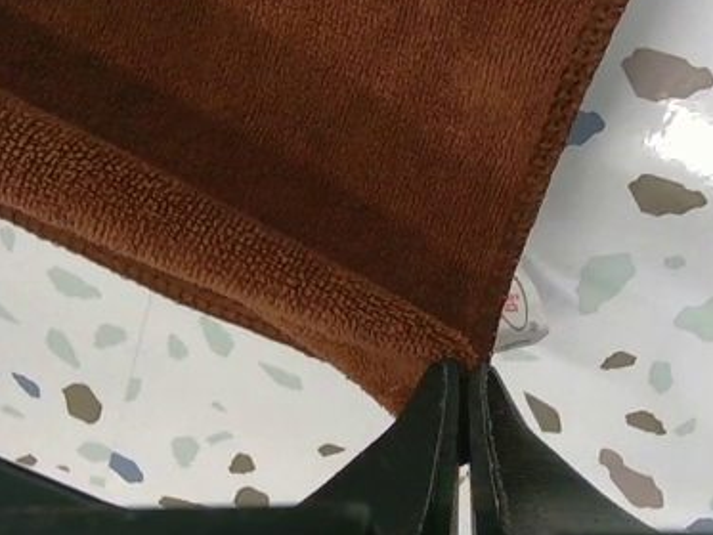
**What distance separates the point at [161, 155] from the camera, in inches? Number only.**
7.5

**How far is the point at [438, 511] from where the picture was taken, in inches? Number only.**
3.1

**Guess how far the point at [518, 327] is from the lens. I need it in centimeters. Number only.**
21.3

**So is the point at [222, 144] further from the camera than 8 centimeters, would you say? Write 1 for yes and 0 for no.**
1

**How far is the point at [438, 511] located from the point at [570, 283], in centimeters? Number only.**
13.3

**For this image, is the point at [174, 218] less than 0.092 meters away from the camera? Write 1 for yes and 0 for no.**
0

